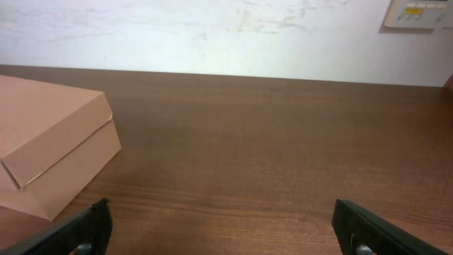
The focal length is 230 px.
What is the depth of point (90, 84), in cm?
54.3
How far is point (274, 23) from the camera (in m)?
0.536
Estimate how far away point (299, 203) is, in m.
0.291
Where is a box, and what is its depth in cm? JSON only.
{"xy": [60, 142], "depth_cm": 25.1}
